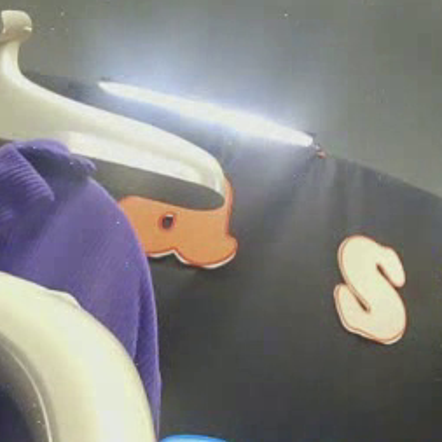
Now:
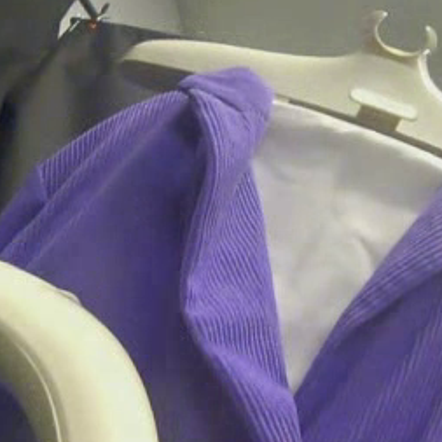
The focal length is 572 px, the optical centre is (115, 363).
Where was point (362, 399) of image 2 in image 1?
out of view
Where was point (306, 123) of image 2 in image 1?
out of view
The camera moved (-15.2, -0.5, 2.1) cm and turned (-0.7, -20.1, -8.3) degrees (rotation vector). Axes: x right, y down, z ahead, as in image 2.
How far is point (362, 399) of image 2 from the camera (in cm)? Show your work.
In image 1: out of view, so can't triangulate
Depth ≈ 26.3 cm
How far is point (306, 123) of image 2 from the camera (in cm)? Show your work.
In image 1: out of view, so can't triangulate
Depth ≈ 32.5 cm
